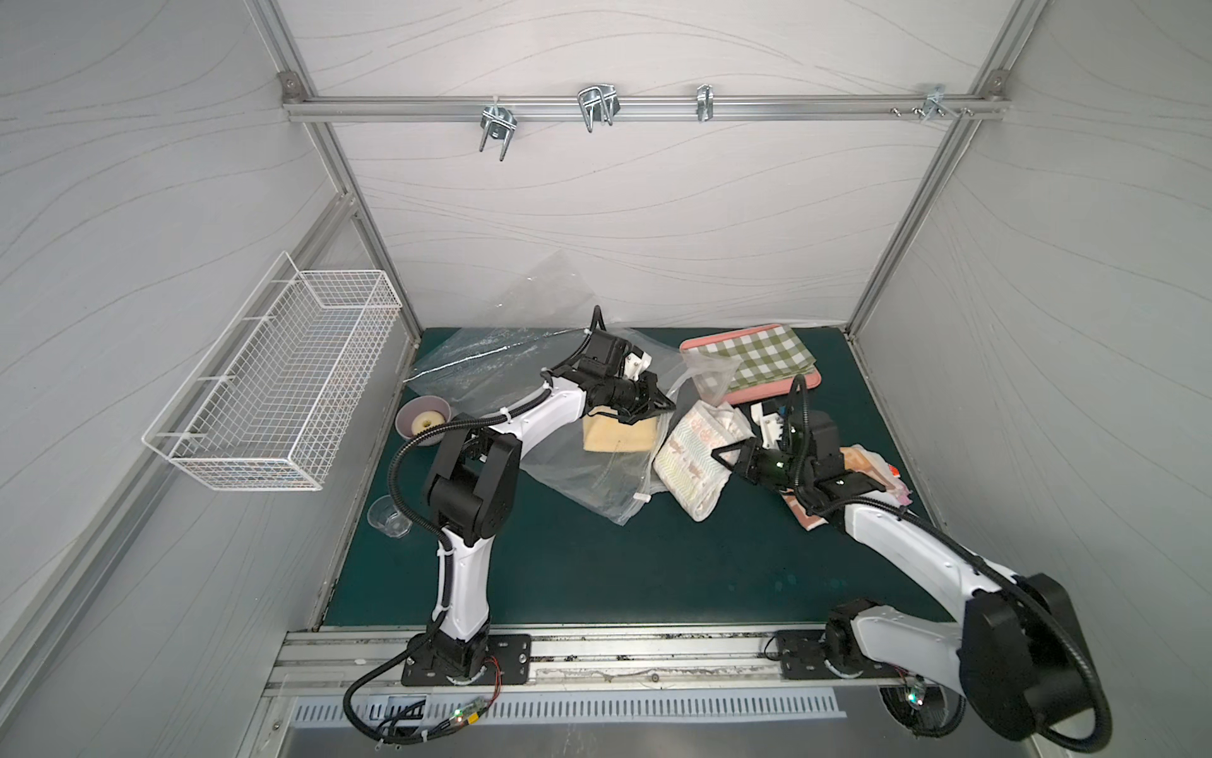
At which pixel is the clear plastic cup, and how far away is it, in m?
(382, 515), 0.881 m
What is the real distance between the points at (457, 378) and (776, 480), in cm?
77.6
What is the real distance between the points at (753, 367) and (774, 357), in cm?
6.9
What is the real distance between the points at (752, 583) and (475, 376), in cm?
77.2
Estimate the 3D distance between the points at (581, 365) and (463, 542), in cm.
33.7
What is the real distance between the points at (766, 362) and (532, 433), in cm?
76.4
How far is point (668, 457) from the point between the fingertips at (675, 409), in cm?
10.0
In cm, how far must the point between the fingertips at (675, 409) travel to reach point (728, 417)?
10.1
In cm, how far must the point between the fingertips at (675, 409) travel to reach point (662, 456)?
10.4
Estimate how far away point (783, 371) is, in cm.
114.5
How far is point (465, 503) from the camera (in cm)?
52.9
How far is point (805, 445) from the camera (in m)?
0.664
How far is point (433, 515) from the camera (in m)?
0.553
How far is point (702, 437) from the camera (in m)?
0.878
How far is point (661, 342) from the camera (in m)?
1.197
